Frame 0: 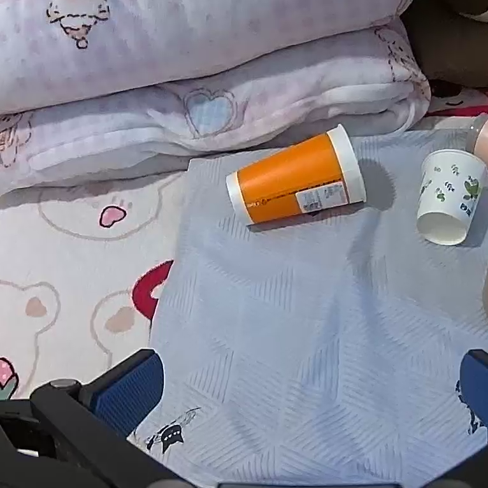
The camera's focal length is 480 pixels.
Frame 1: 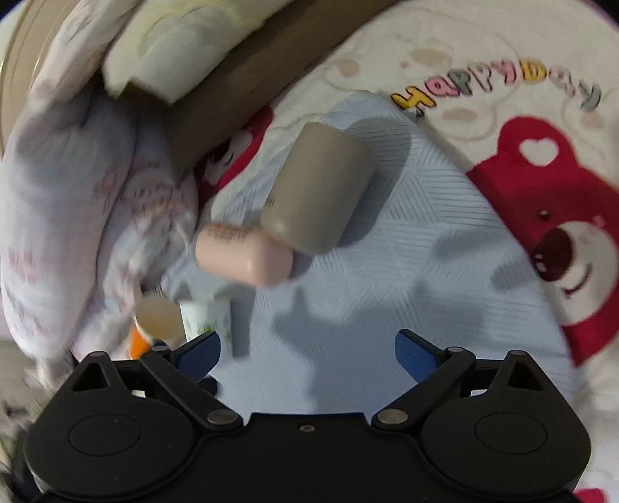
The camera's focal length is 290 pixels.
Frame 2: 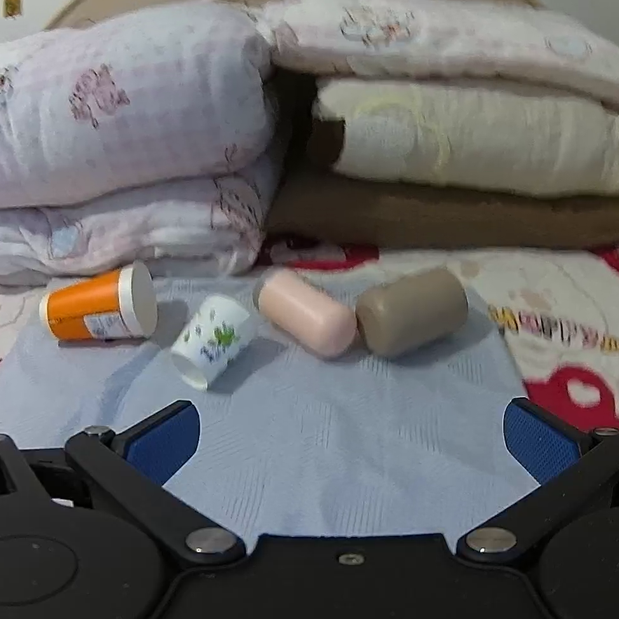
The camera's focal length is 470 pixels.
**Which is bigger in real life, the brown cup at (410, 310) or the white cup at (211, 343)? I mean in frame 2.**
brown cup

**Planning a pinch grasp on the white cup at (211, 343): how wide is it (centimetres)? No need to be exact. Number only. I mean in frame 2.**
6

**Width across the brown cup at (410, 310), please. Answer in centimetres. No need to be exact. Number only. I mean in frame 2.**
8

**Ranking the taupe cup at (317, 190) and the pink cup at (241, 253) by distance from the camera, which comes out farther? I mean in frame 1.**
pink cup

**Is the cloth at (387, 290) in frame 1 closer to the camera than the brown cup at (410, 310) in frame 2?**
Yes.

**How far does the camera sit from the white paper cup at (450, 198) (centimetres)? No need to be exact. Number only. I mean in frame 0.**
44

